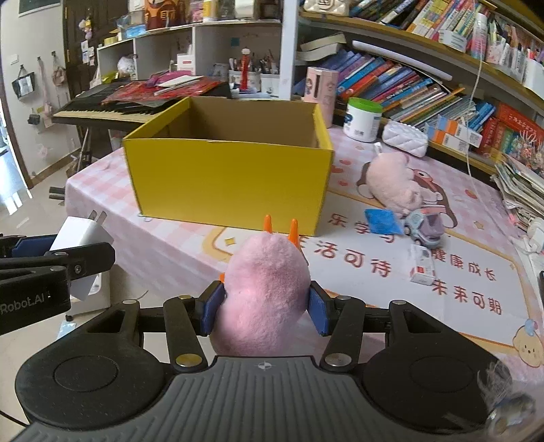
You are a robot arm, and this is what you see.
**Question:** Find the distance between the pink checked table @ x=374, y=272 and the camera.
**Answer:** 28.1 centimeters

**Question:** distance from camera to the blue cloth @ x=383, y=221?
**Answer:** 32.5 centimeters

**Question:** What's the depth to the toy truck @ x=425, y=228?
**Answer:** 29.8 centimeters

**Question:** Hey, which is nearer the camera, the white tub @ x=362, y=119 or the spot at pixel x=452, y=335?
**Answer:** the spot at pixel x=452, y=335

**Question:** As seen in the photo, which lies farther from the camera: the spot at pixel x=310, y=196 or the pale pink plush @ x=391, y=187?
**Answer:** the pale pink plush @ x=391, y=187

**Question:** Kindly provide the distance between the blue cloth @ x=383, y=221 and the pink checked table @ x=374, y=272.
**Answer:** 8.3 centimeters

